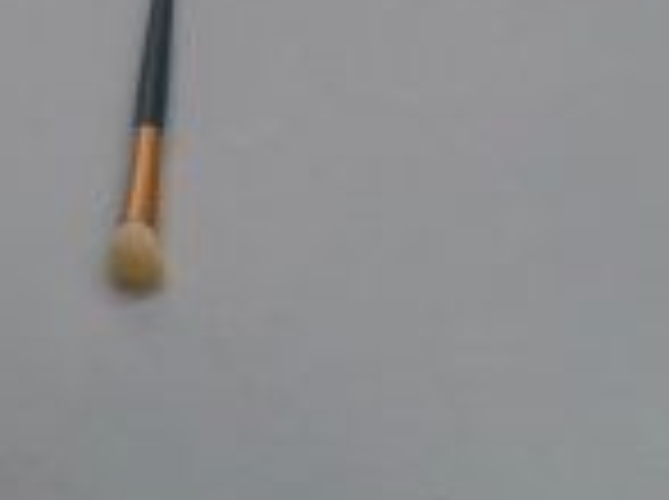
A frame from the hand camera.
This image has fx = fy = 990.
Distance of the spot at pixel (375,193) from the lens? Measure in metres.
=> Approx. 0.239 m.
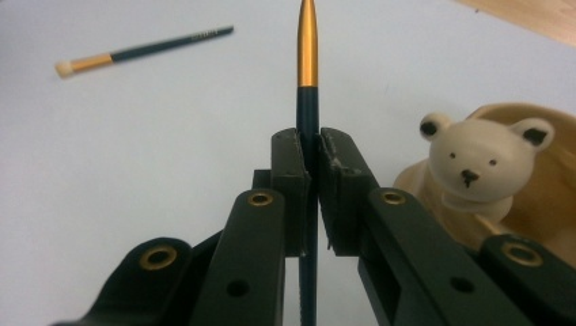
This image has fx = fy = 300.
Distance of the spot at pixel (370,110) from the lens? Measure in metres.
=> Approx. 0.217 m.
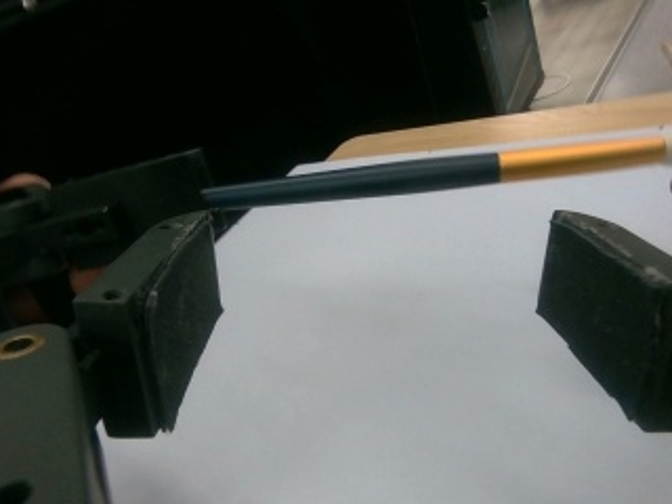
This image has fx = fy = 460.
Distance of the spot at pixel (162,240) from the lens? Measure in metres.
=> Approx. 0.091 m.
